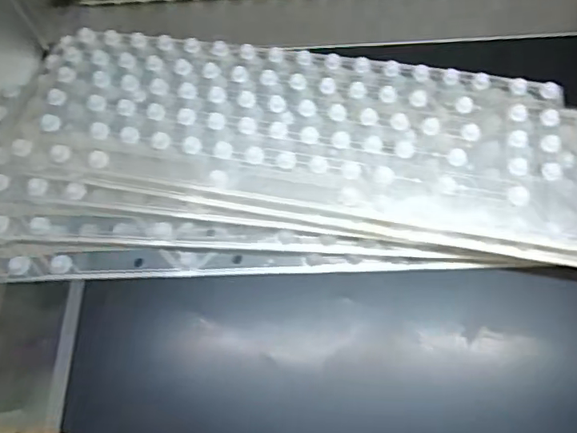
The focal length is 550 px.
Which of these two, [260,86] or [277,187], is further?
[260,86]

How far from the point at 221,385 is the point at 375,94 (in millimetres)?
191

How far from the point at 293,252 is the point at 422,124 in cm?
11.0

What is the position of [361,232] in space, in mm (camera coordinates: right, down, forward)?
(41, 9, 308)

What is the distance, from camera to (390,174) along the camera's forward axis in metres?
0.311

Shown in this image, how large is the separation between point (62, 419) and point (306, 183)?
17.2 cm

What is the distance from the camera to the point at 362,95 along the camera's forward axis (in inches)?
13.35

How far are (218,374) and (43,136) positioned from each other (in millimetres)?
177

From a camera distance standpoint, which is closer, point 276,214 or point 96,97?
point 276,214

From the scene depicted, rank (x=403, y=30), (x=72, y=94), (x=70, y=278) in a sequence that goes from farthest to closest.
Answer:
(x=403, y=30) → (x=72, y=94) → (x=70, y=278)

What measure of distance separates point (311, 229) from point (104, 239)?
12.1 cm

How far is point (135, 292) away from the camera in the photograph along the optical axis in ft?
1.029

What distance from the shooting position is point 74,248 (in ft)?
1.086

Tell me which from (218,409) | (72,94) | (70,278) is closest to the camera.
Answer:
(218,409)

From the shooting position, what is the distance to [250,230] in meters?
0.319

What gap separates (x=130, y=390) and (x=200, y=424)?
40mm

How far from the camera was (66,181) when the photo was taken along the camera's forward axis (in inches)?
13.13

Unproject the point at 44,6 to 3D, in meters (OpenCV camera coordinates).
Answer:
(-0.176, -0.153, 0.401)

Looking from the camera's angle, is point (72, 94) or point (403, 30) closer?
point (72, 94)

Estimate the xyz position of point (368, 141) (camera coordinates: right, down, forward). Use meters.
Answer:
(0.048, -0.045, 0.322)

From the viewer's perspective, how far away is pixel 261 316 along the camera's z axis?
0.306 m

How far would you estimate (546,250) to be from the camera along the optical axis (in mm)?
293

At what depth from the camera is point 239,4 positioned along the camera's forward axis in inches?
16.27
